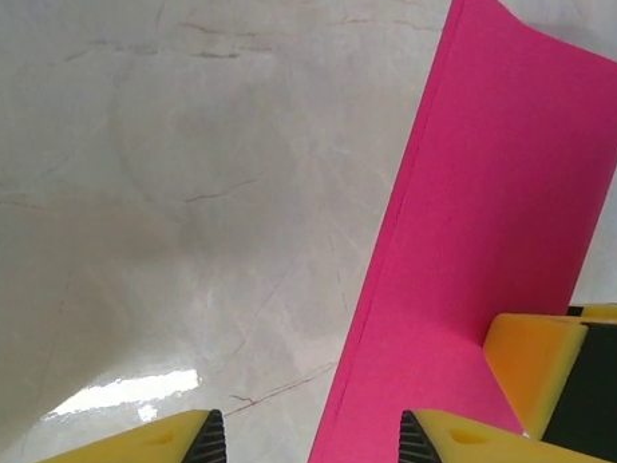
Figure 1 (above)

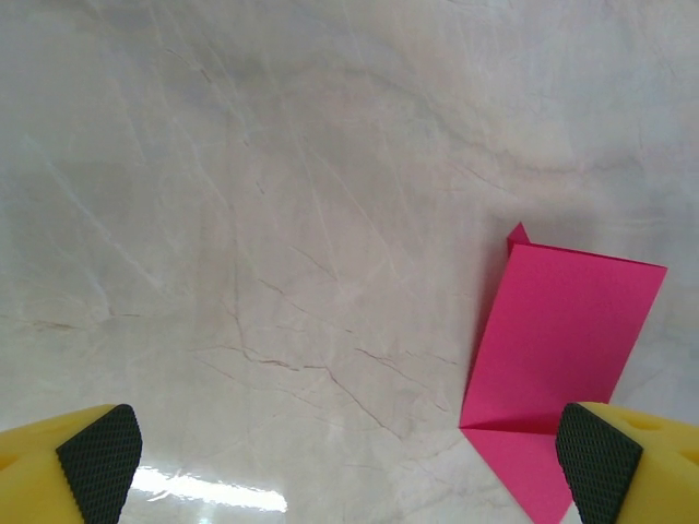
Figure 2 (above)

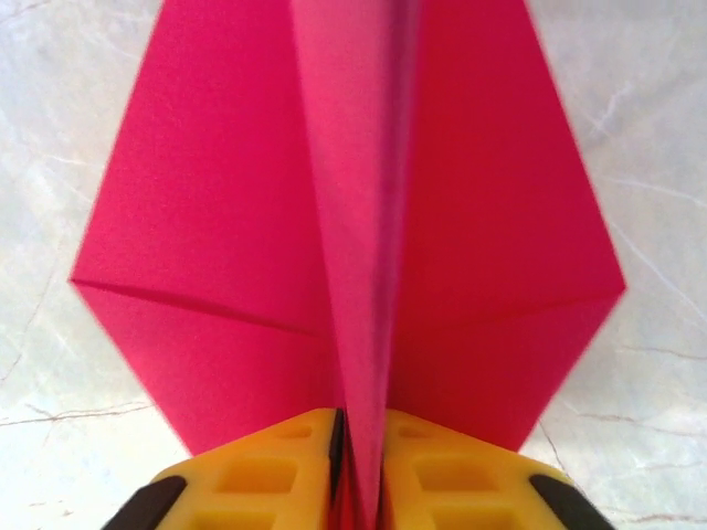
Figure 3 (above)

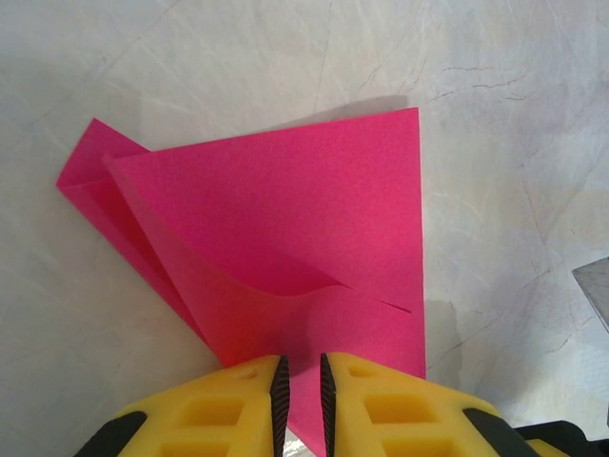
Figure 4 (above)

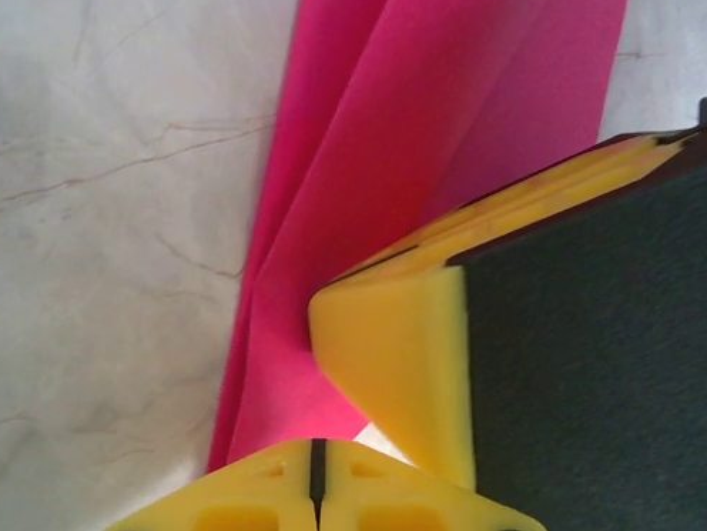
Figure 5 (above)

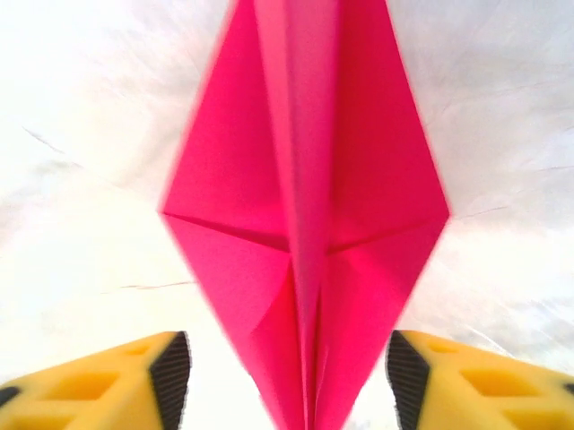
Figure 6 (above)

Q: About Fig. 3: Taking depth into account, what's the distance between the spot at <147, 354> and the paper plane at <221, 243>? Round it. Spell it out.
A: Three centimetres
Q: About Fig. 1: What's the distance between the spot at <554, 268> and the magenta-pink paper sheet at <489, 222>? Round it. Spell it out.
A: Five centimetres
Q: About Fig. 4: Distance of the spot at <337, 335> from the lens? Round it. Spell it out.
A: Ten centimetres
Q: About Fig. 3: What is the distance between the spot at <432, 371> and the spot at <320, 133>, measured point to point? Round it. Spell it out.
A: Five centimetres
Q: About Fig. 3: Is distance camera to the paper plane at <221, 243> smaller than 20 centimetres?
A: Yes
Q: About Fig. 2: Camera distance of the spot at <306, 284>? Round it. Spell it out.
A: Seventeen centimetres
